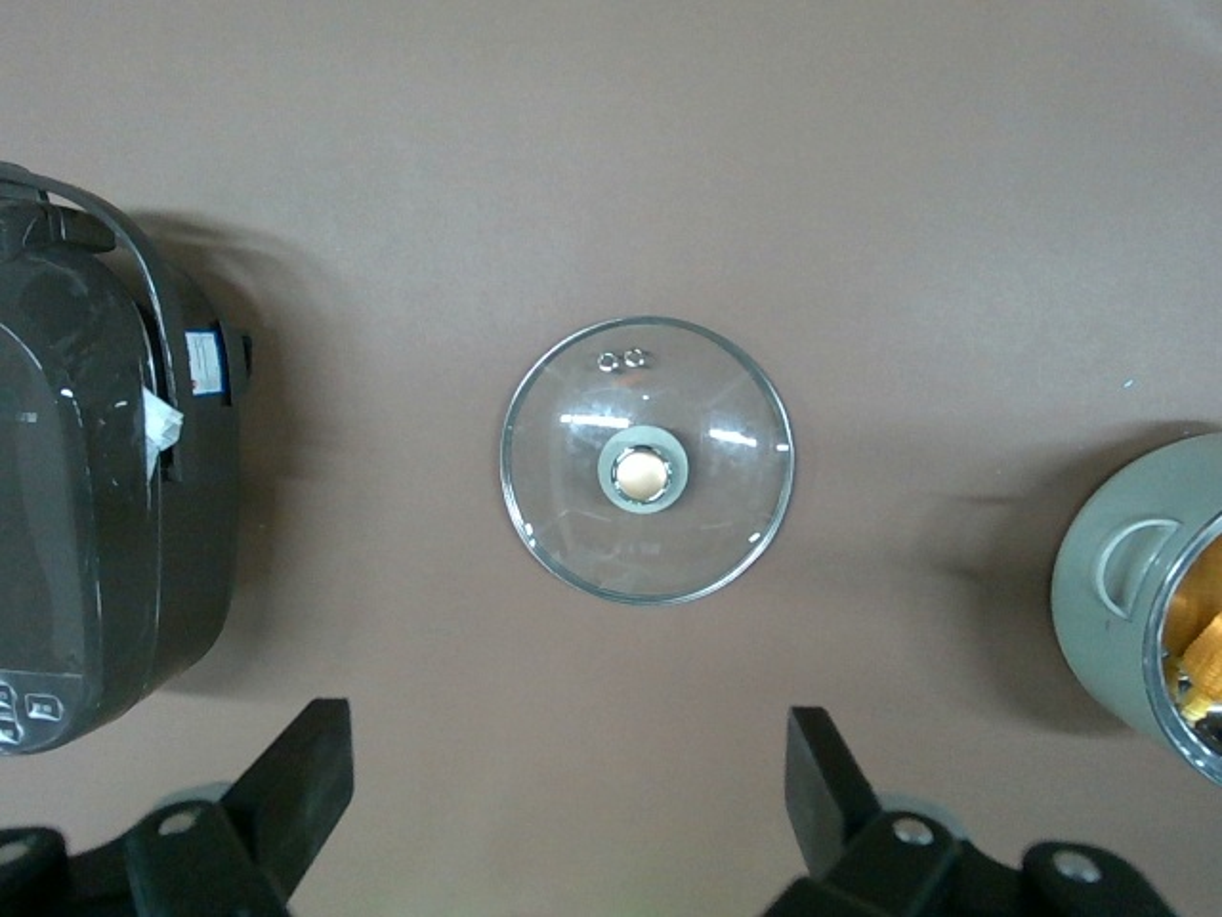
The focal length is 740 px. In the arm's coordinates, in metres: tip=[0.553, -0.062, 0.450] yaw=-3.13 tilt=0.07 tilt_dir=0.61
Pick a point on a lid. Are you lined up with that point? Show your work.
Lid: pixel (646, 444)
Going straight down, the gripper lands at: (633, 482)
Error right in the image ≈ 0.009 m
Error up in the image ≈ 0.027 m
Image right, in the arm's axes = (cos(yaw), sin(yaw)) = (cos(-3.13), sin(-3.13)) = (-1.000, -0.012)
Image up, in the arm's axes = (-sin(yaw), cos(yaw)) = (0.012, -1.000)
Move = error right × image right + error up × image up = 0.009 × (-1.000, -0.012) + 0.027 × (0.012, -1.000) = (-0.009, -0.027) m
New position = tip + move = (0.553, -0.062) + (-0.009, -0.027) = (0.544, -0.089) m
Distance to move = √((-0.009)² + (-0.027)²) = 0.028 m
Lined up (within 0.02 m)? 0.028 ≥ 0.02, so no
